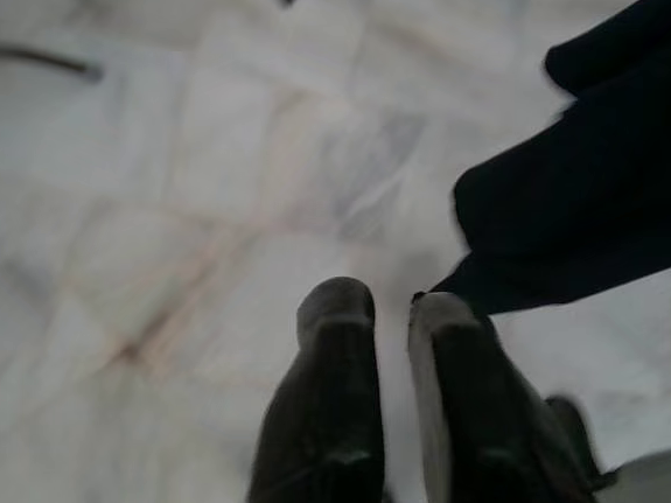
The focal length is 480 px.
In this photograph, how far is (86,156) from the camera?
0.809 metres

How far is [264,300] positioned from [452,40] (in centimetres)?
57.0

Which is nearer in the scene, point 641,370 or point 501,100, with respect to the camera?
point 641,370

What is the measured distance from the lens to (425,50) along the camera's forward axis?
840 millimetres

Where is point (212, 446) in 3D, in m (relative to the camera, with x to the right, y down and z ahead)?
(-0.165, 0.263, 0.639)

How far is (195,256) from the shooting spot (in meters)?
0.718

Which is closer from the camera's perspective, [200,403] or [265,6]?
[200,403]

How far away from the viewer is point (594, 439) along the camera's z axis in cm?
65.4

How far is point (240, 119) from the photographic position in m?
0.798

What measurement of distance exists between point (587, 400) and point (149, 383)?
2.040 ft

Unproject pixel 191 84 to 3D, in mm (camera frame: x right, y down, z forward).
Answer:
(-245, -285, 818)

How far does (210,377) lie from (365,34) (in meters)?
0.634

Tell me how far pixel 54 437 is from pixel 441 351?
733mm

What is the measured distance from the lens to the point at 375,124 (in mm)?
797

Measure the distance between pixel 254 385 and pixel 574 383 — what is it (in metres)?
0.461

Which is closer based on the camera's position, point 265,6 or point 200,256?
point 200,256

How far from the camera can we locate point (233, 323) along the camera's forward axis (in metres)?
0.691

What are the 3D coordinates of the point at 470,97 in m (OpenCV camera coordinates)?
(0.236, -0.268, 0.820)

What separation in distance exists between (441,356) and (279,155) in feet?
2.408

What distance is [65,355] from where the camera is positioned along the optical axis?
2.210ft

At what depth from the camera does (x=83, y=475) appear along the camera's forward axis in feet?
2.059
